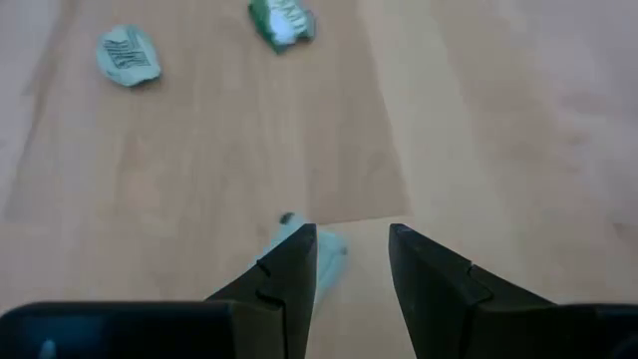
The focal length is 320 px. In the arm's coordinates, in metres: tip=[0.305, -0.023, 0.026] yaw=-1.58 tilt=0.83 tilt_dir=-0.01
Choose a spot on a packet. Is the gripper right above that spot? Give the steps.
Packet: pixel (327, 247)
Where the gripper would land: (345, 259)
Gap right in the image ≈ -0.008 m
Gap up in the image ≈ 0.005 m
Image right, in the arm's axes = (cos(yaw), sin(yaw)) = (cos(-1.58), sin(-1.58)) = (-0.009, -1.000)
Image up, in the arm's axes = (-sin(yaw), cos(yaw)) = (1.000, -0.009)
Move = gap right × image right + gap up × image up = -0.008 × (-0.009, -1.000) + 0.005 × (1.000, -0.009) = (0.005, 0.008) m
Target = tip + move = (0.305, -0.023) + (0.005, 0.008) = (0.310, -0.015) m
Distance to move = √(0.005² + 0.008²) = 0.009 m
Lined up (within 0.02 m)? 0.009 < 0.02, so yes
